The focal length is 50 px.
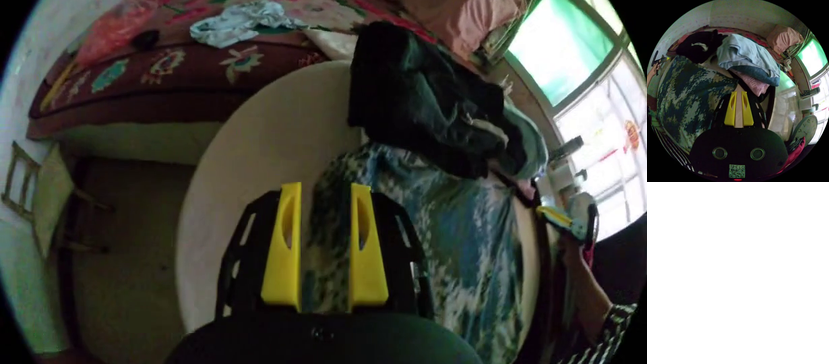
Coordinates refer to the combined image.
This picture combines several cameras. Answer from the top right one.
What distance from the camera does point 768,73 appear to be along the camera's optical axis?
0.188 m

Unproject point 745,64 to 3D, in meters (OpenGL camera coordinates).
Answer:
(0.024, 0.098, -0.172)

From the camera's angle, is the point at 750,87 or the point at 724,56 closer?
the point at 724,56

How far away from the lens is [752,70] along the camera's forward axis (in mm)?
188

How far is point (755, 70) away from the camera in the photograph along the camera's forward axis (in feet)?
0.606

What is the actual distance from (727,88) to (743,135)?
22.6 centimetres

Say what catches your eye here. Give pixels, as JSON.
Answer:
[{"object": "dark garment", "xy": [698, 45]}, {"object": "t-shirt", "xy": [690, 94]}, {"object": "clock", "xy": [805, 128]}]

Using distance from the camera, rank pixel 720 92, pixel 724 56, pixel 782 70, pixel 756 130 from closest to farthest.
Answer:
pixel 756 130 < pixel 724 56 < pixel 720 92 < pixel 782 70

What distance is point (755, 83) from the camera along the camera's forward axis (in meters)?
0.248

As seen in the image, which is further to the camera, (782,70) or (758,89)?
(782,70)

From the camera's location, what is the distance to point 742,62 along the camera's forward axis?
0.165 metres

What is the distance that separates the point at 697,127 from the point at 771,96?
1.395 ft

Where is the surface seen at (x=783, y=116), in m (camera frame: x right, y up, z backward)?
(0.279, -0.148, -0.243)

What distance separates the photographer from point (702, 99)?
21.1 cm

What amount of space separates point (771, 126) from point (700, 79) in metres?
0.459

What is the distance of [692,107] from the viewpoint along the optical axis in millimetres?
189

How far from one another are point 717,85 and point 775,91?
0.327 m

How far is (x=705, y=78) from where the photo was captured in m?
0.238
